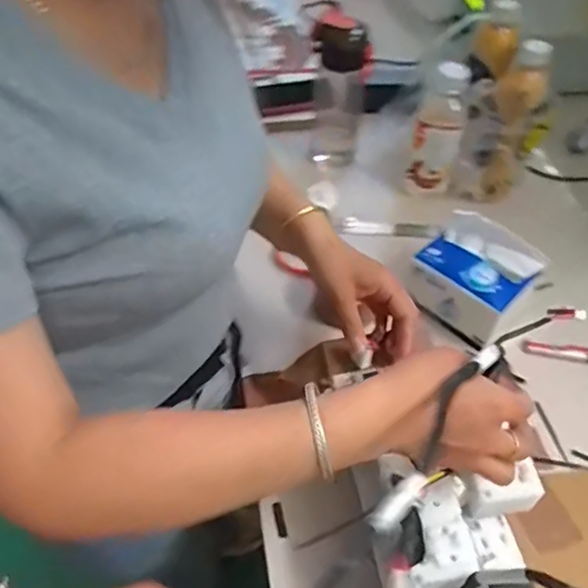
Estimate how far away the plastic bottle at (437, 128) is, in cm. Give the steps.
Edge pixels: (453, 61), (424, 194)
True span ≈ 18.7 cm
Apparent span = sqrt((453 - 424)^2 + (194 - 61)^2) = 136 px
Focal length ≈ 580 px
Distance from the camera = focal length * true span / apparent span = 580 * 18.7 / 136 = 79.8 cm
